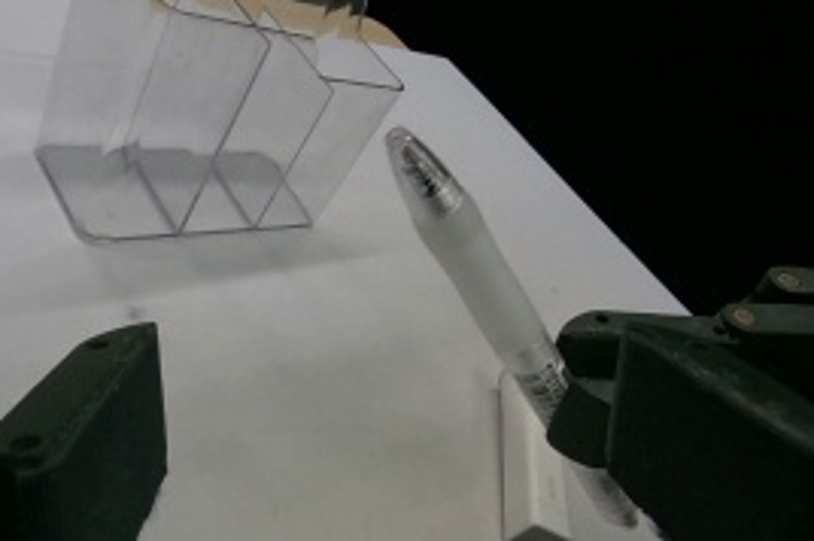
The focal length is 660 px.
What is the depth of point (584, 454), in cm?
14.9
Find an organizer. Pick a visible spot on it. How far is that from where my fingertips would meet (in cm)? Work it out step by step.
Where the fingertips would meet: at (389, 360), depth: about 11.4 cm
Organizer: at (223, 92), depth: about 23.2 cm
Forward = object depth - fingertip depth = 23.2 - 11.4 = 11.8 cm
Right of the fingertips: about -4.8 cm
Down from the fingertips: about -8.6 cm
Total distance = sqrt(forward^2 + right^2 + down^2) = sqrt(11.8^2 + (-4.8)^2 + (-8.6)^2) = 15.4 cm
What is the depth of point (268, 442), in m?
0.241
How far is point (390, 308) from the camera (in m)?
0.331
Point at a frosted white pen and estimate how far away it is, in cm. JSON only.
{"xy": [448, 217], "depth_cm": 11.8}
